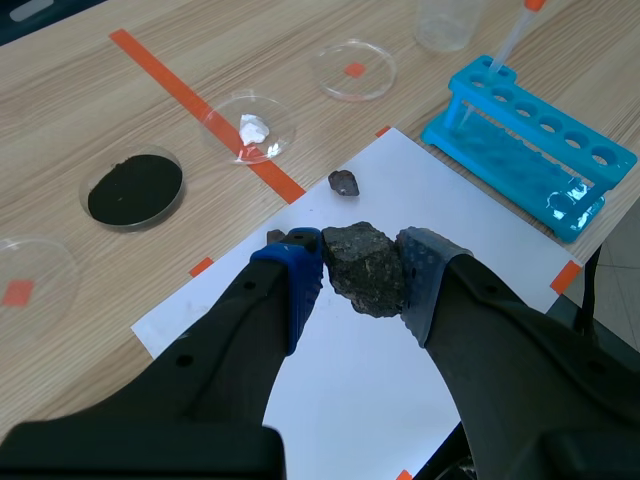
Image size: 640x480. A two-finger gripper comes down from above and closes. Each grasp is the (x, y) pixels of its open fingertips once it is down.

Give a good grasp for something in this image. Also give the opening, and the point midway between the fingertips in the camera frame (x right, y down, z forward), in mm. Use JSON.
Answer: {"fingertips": [[229, 137], [279, 130]], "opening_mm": 48, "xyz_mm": [-66, -110, 378]}

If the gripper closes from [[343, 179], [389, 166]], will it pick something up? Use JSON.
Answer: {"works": false, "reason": "finger_hits_object"}

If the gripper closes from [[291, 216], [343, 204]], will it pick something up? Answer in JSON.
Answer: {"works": false, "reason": "misses"}

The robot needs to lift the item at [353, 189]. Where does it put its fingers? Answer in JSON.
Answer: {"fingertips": [[319, 179], [369, 195]]}

